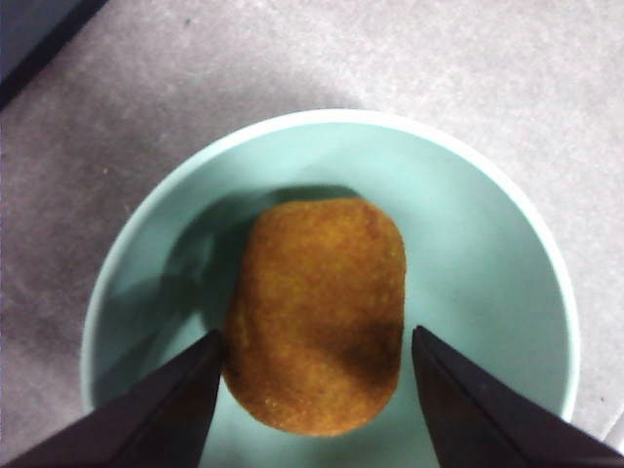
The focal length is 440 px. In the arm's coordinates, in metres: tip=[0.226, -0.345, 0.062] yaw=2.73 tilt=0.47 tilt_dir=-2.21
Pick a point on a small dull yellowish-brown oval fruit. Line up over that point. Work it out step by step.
Small dull yellowish-brown oval fruit: at (317, 316)
Going straight down, the gripper lands at: (322, 341)
Gap right in the image ≈ -0.003 m
Gap up in the image ≈ 0.007 m
Image right, in the arm's axes = (cos(yaw), sin(yaw)) = (cos(2.73), sin(2.73)) = (-0.916, 0.400)
Image up, in the arm's axes = (-sin(yaw), cos(yaw)) = (-0.400, -0.916)
Move = gap right × image right + gap up × image up = -0.003 × (-0.916, 0.400) + 0.007 × (-0.400, -0.916) = (0.000, -0.008) m
Target = tip + move = (0.226, -0.345) + (0.000, -0.008) = (0.226, -0.353) m
Length of the move = √(0.000² + (-0.008)²) = 0.008 m
Already lined up (within 0.02 m)? 0.008 < 0.02, so yes
